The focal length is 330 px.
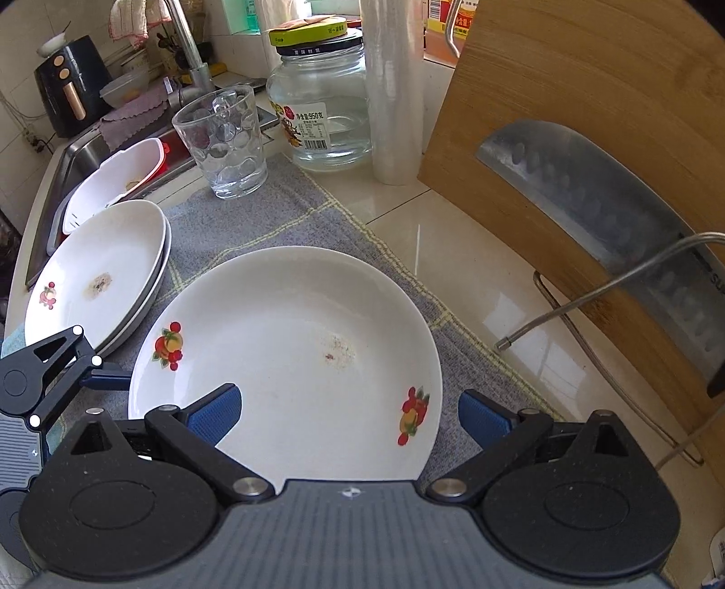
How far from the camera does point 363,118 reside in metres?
0.28

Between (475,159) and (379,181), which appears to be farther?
(379,181)

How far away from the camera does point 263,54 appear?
1.523ft

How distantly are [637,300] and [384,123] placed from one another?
233 millimetres

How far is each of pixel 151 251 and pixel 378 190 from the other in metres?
0.21

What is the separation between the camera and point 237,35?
0.49 m

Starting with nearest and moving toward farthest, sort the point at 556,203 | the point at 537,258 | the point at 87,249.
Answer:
1. the point at 556,203
2. the point at 537,258
3. the point at 87,249

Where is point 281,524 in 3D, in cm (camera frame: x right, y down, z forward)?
(-1.1, 3.4, 4.5)

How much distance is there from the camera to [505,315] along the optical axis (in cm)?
21.5

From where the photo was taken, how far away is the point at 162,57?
0.73 meters

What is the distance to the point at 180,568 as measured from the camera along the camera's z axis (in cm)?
3.2

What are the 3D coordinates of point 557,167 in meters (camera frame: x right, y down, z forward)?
(0.101, -0.071, 0.133)

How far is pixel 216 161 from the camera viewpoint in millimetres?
273

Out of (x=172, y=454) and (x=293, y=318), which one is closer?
(x=172, y=454)

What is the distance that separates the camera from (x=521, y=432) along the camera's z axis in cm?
7.7

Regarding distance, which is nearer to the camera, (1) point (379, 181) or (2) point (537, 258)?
(2) point (537, 258)

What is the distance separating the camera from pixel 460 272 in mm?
239

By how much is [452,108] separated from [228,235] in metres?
0.21

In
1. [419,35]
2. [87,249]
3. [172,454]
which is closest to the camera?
[172,454]

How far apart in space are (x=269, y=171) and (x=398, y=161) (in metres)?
0.14

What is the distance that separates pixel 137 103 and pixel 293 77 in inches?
30.57

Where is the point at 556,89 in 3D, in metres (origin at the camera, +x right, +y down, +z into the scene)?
(0.103, -0.111, 0.118)

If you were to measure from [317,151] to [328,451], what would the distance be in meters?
0.27
